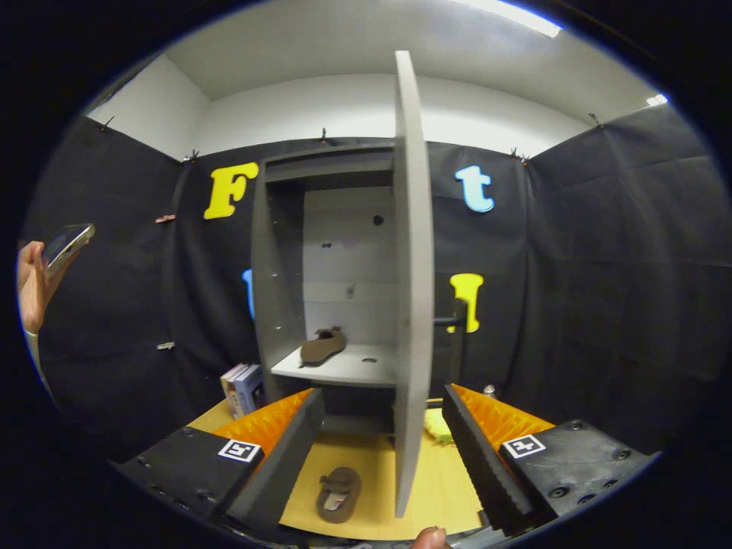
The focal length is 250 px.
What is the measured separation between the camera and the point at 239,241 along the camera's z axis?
95.0 centimetres

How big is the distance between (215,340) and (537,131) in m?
2.298

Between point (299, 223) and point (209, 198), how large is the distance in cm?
59.1

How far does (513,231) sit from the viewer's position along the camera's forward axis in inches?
42.50

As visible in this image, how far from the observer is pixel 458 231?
1086 millimetres

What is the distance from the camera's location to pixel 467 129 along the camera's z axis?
111.4 cm

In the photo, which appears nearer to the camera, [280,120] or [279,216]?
[279,216]

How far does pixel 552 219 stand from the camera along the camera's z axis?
90.8 cm

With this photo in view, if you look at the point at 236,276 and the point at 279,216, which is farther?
the point at 236,276

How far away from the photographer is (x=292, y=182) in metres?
0.589

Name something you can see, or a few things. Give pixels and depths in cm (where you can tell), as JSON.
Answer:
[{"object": "phone", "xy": [64, 248]}, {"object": "black handle bar", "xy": [460, 319]}, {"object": "grey shoe cabinet", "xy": [279, 274], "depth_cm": 64.7}, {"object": "wooden table", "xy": [439, 488]}]

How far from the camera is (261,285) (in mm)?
554

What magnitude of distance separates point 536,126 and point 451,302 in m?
1.528

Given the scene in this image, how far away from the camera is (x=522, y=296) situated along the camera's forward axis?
1081 mm

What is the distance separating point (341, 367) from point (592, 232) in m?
1.044

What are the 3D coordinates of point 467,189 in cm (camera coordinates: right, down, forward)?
(48.2, -47.8, 107.4)

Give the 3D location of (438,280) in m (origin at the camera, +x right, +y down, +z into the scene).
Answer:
(0.330, 0.028, 1.103)

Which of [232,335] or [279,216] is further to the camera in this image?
[232,335]
